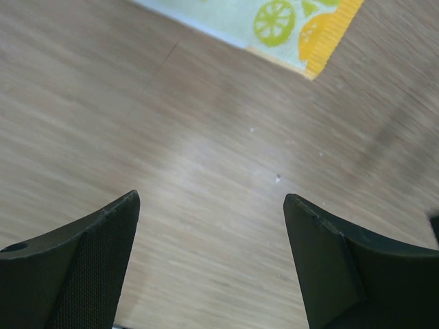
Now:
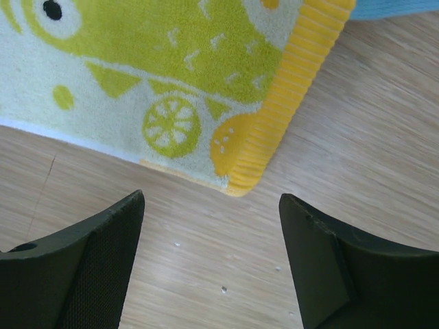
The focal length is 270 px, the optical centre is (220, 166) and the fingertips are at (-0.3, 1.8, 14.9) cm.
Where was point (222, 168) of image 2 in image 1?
[303, 54]
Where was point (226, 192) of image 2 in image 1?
[303, 73]
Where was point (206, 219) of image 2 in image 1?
[279, 105]
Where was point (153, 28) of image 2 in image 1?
out of view
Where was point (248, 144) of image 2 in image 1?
[323, 37]
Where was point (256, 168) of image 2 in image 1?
[324, 58]
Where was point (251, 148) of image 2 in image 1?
[324, 41]
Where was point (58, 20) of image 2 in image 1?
out of view
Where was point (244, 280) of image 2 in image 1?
[295, 167]
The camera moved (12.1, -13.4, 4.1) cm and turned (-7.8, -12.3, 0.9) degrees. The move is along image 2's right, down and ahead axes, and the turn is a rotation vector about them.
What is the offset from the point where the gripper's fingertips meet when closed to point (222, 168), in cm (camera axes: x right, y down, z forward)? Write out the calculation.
Same point in image 1: (303, 54)
Lens distortion: small
With the camera's turn undone = (303, 54) rotated by (7.8, 12.3, -0.9) degrees = (379, -9)
Disparity in y = -9 - 168 = -177 px
Pixels from centre = -9 - 166 = -175 px
Depth = (focal length × move down - pixels from centre × move ahead) / disparity = (270 × (-13.4) - (-175) × 4.1) / (-177) = (-3618 - (-717.5)) / (-177) = -2900.5 / (-177) = 16.4 cm
Right of the camera = (x - centre x) × depth / focal length = (222 - 220) × 16.4 / 270 = 0.1 cm
Down from the camera = (y - centre y) × depth / focal length = (168 - 166) × 16.4 / 270 = 0.1 cm
Offset = (right, down, depth) - fingertips = (0.1, 0.1, 16.4) - (-0.3, 1.8, 14.9) = (0.4, -1.7, 1.5) cm
Between the fingers? no
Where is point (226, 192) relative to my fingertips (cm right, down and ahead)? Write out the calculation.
Same point in image 1: (303, 73)
Lens distortion: small
With the camera's turn undone = (303, 73) rotated by (7.8, 12.3, -0.9) degrees = (378, 15)
Disparity in y = 15 - 192 = -177 px
Pixels from centre = 15 - 166 = -151 px
Depth = (focal length × move down - pixels from centre × move ahead) / disparity = (270 × (-13.4) - (-151) × 4.1) / (-177) = (-3618 - (-619.1)) / (-177) = -2998.9 / (-177) = 16.9 cm
Right of the camera = (x - centre x) × depth / focal length = (226 - 220) × 16.9 / 270 = 0.4 cm
Down from the camera = (y - centre y) × depth / focal length = (192 - 166) × 16.9 / 270 = 1.6 cm
Offset = (right, down, depth) - fingertips = (0.4, 1.6, 16.9) - (-0.3, 1.8, 14.9) = (0.7, -0.2, 2.0) cm
Between the fingers? maybe
